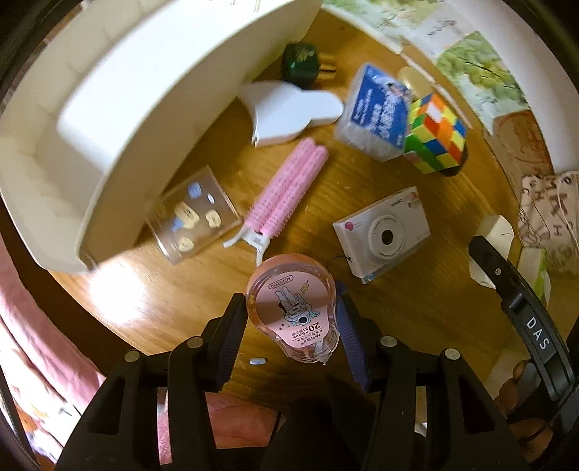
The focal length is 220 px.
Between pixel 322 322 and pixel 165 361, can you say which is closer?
pixel 165 361

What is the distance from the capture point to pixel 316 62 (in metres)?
0.145

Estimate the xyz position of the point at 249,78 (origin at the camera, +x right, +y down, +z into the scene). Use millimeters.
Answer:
(-34, -135, 145)

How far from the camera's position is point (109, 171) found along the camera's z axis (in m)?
0.075

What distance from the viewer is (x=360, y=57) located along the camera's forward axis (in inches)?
7.21

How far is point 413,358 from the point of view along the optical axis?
63mm

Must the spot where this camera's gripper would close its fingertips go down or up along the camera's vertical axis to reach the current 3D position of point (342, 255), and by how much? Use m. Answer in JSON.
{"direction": "up", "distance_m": 0.023}

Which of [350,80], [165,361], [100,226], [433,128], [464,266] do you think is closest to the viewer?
[165,361]

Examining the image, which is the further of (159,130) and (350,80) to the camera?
(350,80)

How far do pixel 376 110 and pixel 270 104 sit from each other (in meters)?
0.091

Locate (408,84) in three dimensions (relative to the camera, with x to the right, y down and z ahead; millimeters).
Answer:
(141, -189, 187)

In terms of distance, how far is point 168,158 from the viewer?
0.428ft

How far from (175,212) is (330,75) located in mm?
185

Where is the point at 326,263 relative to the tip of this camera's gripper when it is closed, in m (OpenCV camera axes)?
(0.030, -0.018, 0.053)

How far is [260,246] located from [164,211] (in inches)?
3.23

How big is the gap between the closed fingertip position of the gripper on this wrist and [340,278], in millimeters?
71

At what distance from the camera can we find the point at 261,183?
0.169 metres

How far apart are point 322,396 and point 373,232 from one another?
0.173m

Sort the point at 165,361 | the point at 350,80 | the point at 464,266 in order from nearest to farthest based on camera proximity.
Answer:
1. the point at 165,361
2. the point at 350,80
3. the point at 464,266

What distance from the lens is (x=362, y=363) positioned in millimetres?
71

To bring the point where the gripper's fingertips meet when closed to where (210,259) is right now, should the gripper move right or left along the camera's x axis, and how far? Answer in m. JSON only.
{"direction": "left", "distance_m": 0.061}

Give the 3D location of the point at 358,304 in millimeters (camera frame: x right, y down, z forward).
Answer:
(62, 56, 191)

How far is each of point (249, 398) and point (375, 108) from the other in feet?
0.960

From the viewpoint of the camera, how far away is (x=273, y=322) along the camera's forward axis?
11.1 cm

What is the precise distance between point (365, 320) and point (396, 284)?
0.128 metres

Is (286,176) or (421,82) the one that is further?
(421,82)

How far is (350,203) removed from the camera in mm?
185
